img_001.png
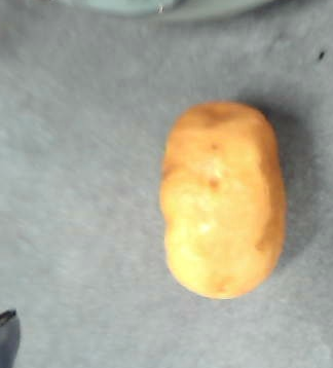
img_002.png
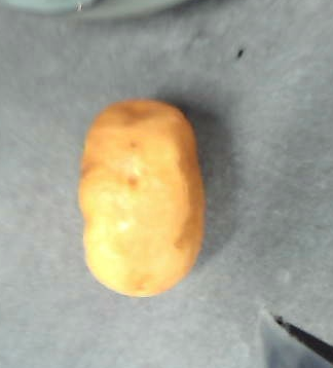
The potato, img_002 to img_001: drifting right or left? right
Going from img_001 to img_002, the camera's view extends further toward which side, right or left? right
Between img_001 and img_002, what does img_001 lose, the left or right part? right
